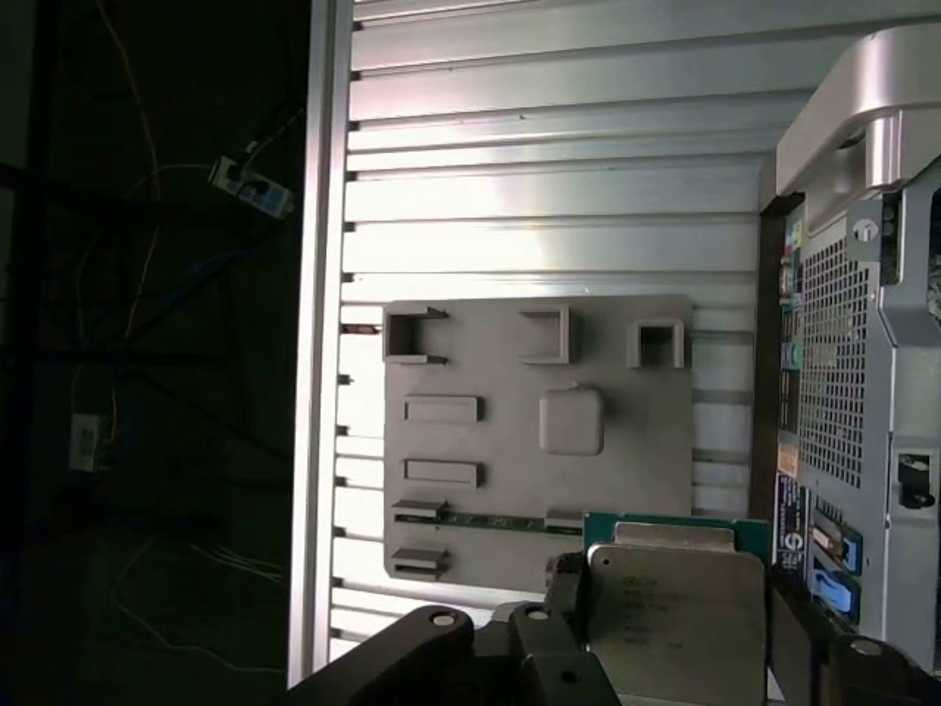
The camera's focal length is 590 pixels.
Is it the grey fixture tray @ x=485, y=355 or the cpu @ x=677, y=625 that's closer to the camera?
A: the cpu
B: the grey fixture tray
A
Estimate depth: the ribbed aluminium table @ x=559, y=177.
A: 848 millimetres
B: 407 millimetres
B
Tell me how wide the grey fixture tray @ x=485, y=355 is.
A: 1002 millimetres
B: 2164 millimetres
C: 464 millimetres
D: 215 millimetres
D
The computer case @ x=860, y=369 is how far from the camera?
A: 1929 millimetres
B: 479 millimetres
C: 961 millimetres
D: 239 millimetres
D
